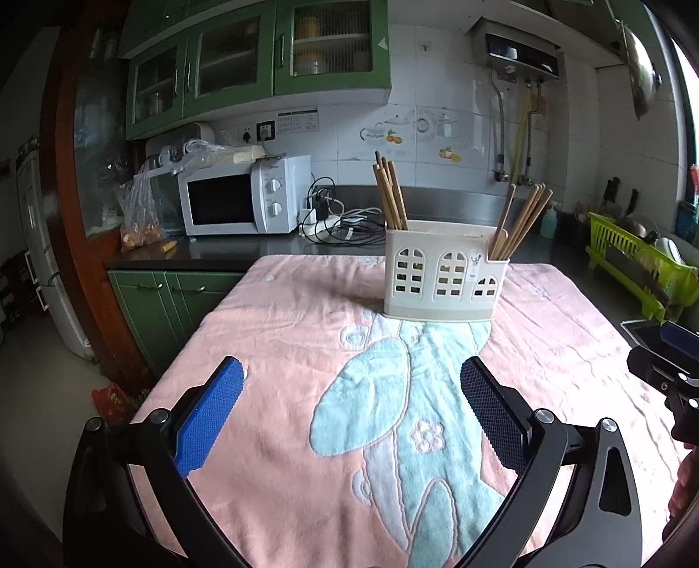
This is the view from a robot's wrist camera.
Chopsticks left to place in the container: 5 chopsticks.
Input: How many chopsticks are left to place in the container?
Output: There are 5 chopsticks left to place in the container.
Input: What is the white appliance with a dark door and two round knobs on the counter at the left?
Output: It is a microwave oven.
Input: I need the actual distance from the point at <553, 220> to the pink towel at <280, 332>, not the on-screen one.
Output: ~112.2 cm
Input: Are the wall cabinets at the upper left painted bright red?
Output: No, the wall cabinets at the upper left are green.
Input: From where this photo was taken, how far away is the point at <200, 171>?
Output: ~75.8 cm
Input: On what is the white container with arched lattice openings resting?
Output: The white container is resting on a pink cloth with a light blue design.
Input: Depth reading at the pink towel at <280, 332>?
Output: ~38.6 cm
